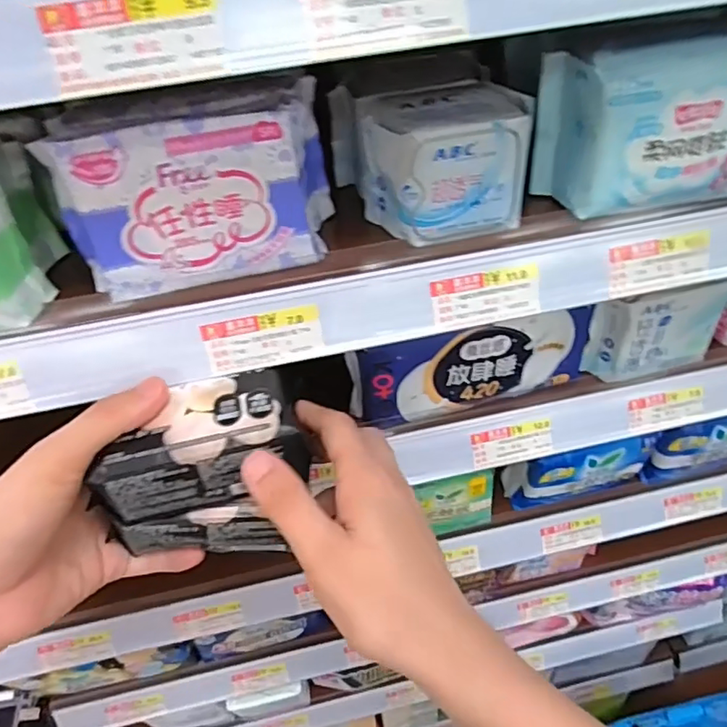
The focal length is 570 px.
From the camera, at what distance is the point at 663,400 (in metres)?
0.450

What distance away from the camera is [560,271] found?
332 millimetres

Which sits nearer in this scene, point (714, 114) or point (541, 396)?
point (714, 114)

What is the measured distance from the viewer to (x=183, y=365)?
12.39 inches

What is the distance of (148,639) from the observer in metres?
0.533

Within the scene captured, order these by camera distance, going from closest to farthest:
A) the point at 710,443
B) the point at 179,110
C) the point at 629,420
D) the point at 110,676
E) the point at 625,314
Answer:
the point at 179,110 < the point at 625,314 < the point at 629,420 < the point at 710,443 < the point at 110,676

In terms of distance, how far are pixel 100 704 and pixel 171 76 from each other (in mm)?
683

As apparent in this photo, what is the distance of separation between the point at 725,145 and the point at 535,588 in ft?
1.742

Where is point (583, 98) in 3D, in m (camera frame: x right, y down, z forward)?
(0.117, -0.141, 0.304)

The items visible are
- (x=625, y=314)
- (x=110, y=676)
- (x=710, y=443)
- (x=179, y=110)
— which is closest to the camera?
(x=179, y=110)

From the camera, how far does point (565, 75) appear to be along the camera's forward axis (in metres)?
0.314

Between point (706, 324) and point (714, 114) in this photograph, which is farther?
point (706, 324)

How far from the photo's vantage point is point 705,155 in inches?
12.39

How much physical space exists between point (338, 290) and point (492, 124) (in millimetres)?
117

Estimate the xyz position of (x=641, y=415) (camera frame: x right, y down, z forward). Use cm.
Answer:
(21.9, 4.1, 44.9)

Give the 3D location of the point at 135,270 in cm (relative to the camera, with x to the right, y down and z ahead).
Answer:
(-12.1, -4.9, 30.2)

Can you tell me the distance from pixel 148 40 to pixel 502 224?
0.677ft

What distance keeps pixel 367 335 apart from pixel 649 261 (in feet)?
0.569

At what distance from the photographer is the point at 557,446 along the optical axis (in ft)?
1.462

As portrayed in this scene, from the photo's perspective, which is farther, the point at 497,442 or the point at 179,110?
the point at 497,442

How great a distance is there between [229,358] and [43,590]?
0.144 metres

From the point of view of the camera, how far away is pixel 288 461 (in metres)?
0.297

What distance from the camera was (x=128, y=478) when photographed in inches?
11.17
